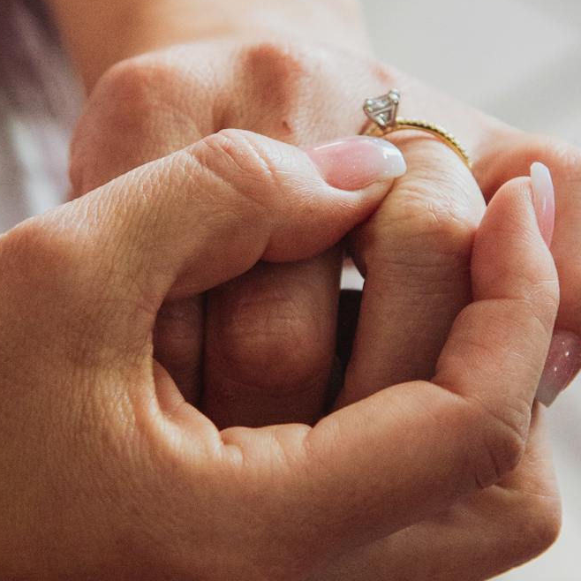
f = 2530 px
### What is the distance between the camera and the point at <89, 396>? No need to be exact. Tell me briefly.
The depth is 34 centimeters.

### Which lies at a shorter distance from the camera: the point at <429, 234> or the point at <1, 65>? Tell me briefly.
The point at <429, 234> is nearer the lens.

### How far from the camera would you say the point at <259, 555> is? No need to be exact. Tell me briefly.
Roughly 33 centimeters.

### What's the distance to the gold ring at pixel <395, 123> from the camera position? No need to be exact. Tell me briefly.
Roughly 39 centimeters from the viewpoint.

